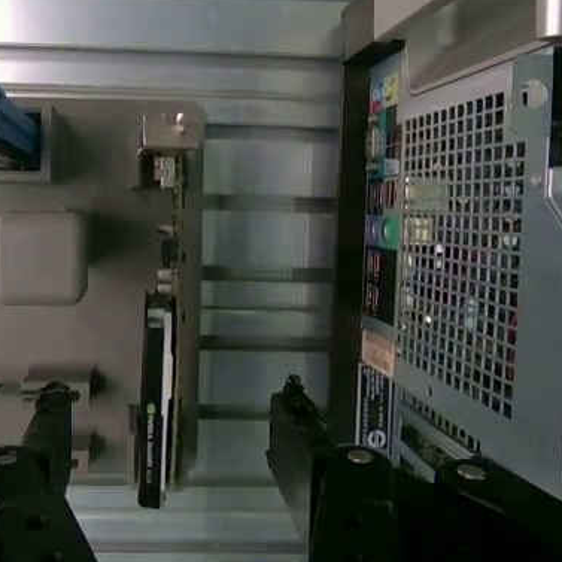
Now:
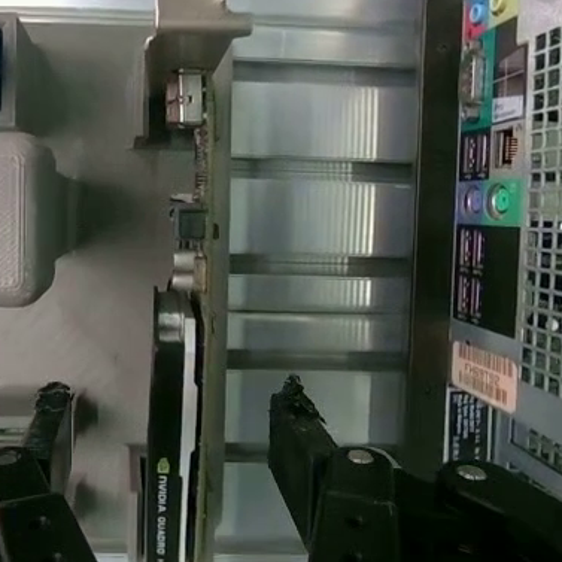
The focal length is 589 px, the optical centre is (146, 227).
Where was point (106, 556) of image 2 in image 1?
[112, 489]
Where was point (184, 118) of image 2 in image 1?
[163, 183]
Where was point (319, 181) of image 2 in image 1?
[269, 211]
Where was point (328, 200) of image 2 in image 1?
[275, 225]
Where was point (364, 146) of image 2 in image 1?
[302, 186]
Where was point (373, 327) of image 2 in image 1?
[307, 319]
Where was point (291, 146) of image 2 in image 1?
[249, 186]
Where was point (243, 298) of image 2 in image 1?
[212, 298]
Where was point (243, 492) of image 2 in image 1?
[213, 442]
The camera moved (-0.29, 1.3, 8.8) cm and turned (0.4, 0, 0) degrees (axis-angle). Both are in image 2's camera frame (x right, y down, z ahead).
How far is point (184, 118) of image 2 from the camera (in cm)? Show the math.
In image 1: (163, 183)
Lens distortion: small
Without the rotation = (163, 183) rotated by (-0.4, 0, 0) degrees = (163, 187)
Disparity in y = 187 - 118 = 69 px
Pixels from centre = 187 - 227 = -40 px
Depth = (focal length * move down - pixels from centre * move ahead) / disparity = (589 * 1.3 - (-40) * 8.8) / 69 = (765.7 - (-352)) / 69 = 1117.7 / 69 = 16.2 cm
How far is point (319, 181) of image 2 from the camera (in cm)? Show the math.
In image 1: (269, 211)
Lens distortion: small
Without the rotation = (269, 211) rotated by (-0.4, 0, 0) degrees = (269, 215)
Disparity in x = 269 - 319 = -50 px
Pixels from centre = 269 - 146 = 123 px
Depth = (focal length * move right - pixels from centre * move ahead) / disparity = (589 * (-0.29) - 123 * 8.8) / (-50) = (-170.81 - 1082.4) / (-50) = -1253.21 / (-50) = 25.1 cm
